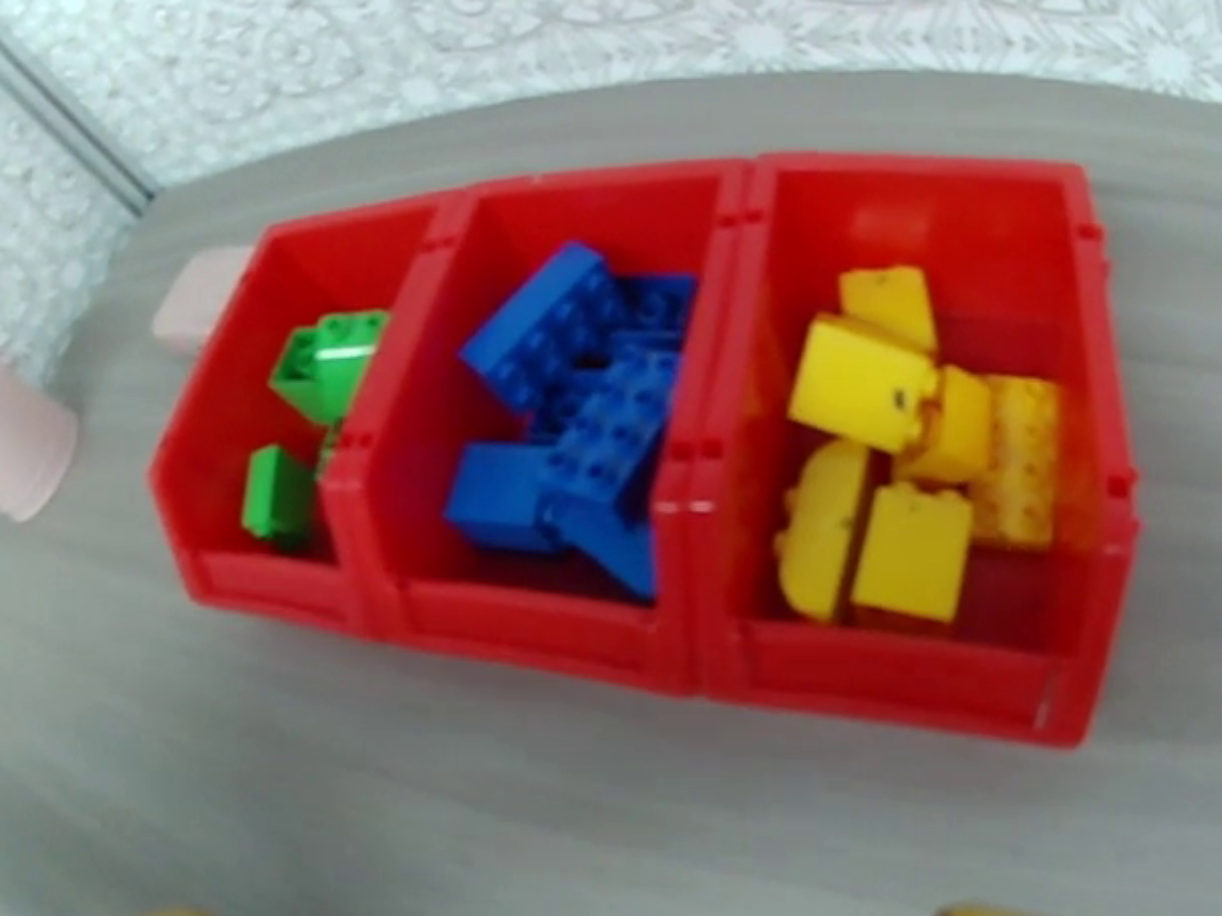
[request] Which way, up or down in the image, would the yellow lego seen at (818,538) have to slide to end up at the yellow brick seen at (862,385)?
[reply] up
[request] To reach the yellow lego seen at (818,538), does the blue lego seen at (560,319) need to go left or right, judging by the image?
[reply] right
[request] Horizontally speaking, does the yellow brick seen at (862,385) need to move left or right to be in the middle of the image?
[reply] left
